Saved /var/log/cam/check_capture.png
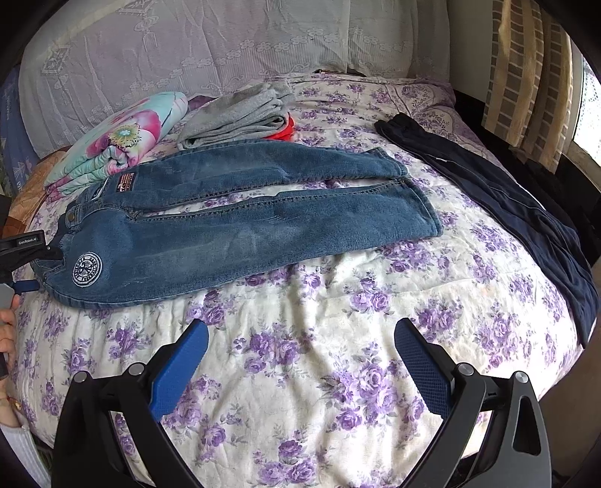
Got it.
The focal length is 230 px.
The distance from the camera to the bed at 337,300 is 21cm.
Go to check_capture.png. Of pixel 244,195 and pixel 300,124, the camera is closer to pixel 244,195.
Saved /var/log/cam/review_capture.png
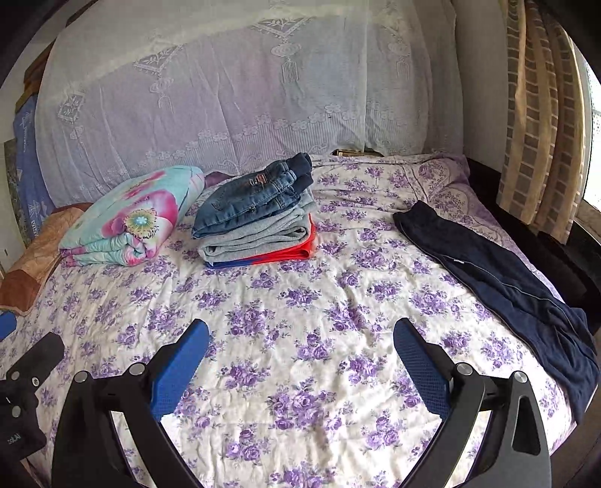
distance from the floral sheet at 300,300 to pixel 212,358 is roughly 17cm
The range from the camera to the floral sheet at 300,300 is 38cm.
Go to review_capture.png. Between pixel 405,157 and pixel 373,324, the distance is 64cm.
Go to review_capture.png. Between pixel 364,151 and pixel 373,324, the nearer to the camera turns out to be pixel 373,324.
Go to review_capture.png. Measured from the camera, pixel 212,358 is 29cm away.
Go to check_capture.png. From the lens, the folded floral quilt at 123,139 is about 36cm away.
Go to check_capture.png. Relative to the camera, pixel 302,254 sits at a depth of 22cm.
